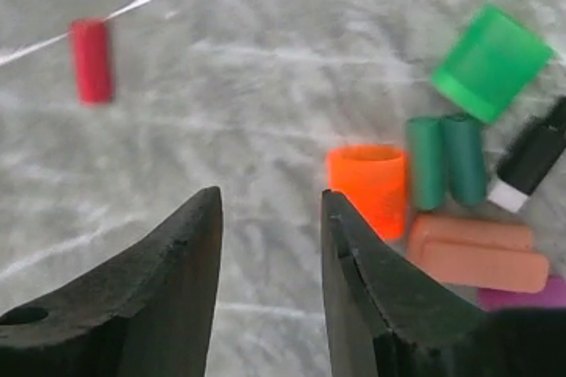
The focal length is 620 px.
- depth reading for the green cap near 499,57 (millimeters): 189
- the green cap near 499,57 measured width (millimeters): 24
